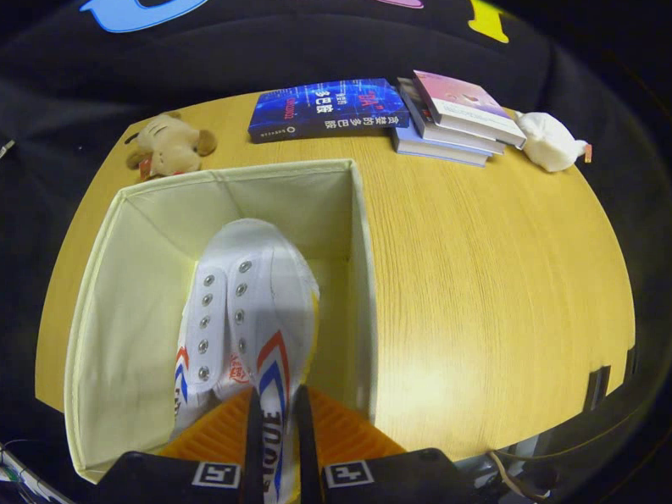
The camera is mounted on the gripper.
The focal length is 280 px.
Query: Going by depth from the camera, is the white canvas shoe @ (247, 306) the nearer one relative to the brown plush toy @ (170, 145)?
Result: yes
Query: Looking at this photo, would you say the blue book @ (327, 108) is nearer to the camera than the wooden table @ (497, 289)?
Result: no
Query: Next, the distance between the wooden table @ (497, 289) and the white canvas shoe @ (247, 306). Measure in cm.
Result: My estimate is 31.0 cm.
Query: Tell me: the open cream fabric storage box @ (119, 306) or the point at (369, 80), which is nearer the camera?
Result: The open cream fabric storage box @ (119, 306) is in front.
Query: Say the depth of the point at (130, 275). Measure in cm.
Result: Close to 18.0 cm.
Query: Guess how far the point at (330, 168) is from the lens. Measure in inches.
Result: It's roughly 6.8 in from the lens.
